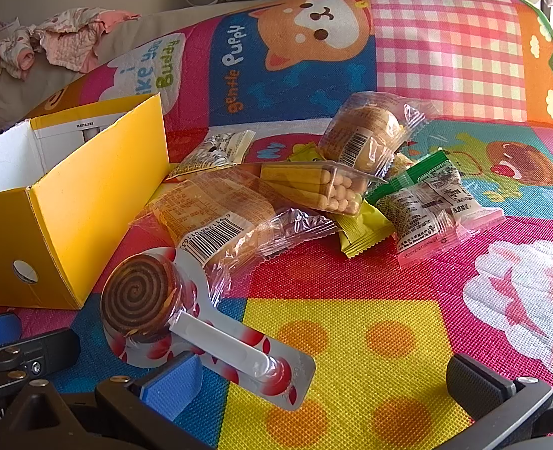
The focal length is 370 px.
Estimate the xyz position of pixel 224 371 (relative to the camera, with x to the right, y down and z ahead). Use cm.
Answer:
(-2.2, 5.9, 14.5)

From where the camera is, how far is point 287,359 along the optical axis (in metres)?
0.141

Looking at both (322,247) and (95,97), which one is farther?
(95,97)

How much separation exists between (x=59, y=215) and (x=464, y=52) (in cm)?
45.0

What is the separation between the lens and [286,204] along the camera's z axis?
20.3 centimetres

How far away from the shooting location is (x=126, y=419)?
2.68 inches

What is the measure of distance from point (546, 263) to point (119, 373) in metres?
0.258

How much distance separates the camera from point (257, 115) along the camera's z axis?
433mm

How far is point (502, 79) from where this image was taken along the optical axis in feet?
1.258

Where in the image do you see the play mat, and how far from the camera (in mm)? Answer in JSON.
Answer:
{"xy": [344, 345], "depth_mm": 160}

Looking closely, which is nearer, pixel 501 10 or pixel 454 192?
pixel 454 192

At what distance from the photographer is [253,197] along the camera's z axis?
209 millimetres

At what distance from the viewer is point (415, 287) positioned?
0.190m

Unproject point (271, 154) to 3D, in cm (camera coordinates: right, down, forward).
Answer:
(-0.5, -6.9, 36.4)

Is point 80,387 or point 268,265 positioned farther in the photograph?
point 268,265

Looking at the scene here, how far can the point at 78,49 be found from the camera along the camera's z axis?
1.041 metres

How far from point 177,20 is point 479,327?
1166 millimetres

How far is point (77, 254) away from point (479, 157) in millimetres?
359
